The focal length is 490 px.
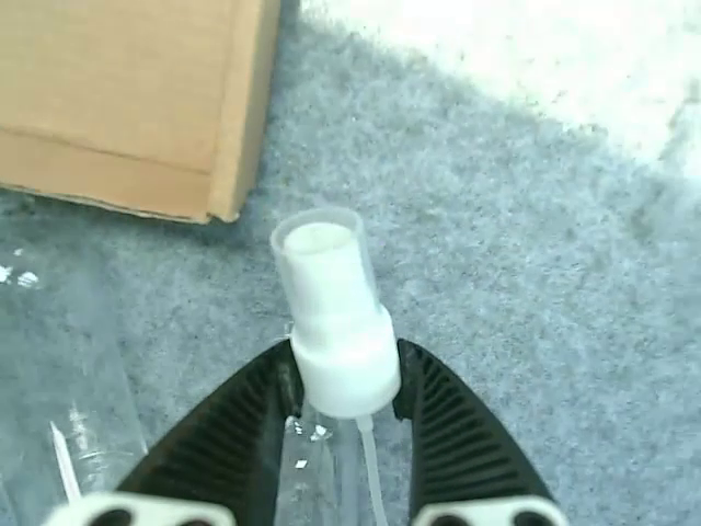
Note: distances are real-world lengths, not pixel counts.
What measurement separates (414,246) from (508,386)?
0.208 ft

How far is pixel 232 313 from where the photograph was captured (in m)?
0.167

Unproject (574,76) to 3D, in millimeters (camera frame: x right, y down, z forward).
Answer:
(61, -54, 142)

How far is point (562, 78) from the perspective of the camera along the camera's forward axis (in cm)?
14.2

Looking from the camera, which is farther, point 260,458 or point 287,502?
point 287,502

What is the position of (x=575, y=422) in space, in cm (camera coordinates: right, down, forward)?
(7.8, 5.8, 18.3)

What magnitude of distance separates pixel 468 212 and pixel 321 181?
4.7 centimetres

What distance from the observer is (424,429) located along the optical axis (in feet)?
0.319

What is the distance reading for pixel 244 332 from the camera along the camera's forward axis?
16.9cm

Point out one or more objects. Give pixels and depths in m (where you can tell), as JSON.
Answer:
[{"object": "clear held bottle", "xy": [317, 477]}, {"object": "cardboard box", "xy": [130, 99], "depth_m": 0.142}]

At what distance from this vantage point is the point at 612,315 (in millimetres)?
168

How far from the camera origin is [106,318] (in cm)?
16.7

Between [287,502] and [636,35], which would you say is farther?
[287,502]

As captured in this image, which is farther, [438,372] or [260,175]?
[260,175]

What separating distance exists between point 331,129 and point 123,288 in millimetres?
86

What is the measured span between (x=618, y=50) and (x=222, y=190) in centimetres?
11.6

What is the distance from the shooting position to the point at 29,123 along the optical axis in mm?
143

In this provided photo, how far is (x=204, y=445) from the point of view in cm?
8.8
